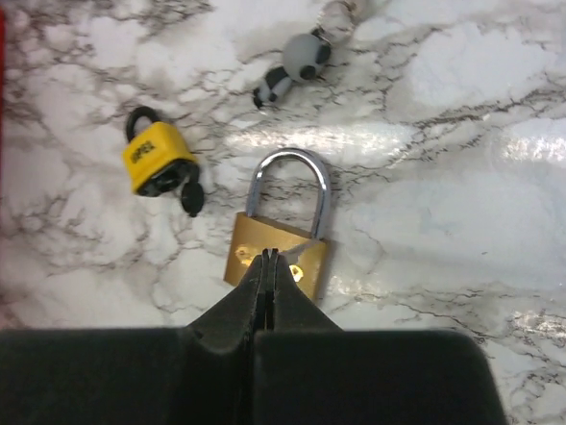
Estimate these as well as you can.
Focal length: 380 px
Distance of the surface at (539,303) from the lens? -> 0.19 metres.
Distance of the surface at (127,8) from the lens? -> 0.30 metres.
Distance of the surface at (207,19) from the lens? -> 0.26 metres.
Distance of the surface at (314,89) from the lens? -> 0.24 metres.
Distance of the surface at (430,48) from the lens? -> 0.20 metres.
